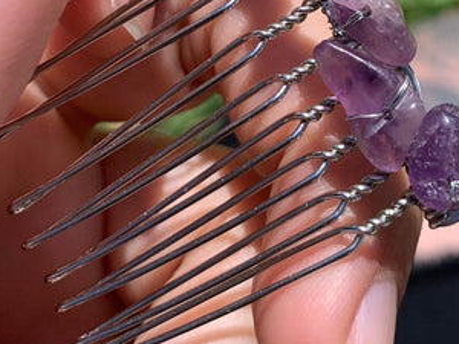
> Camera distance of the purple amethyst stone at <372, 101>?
0.18 meters
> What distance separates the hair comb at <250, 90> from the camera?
0.18 meters
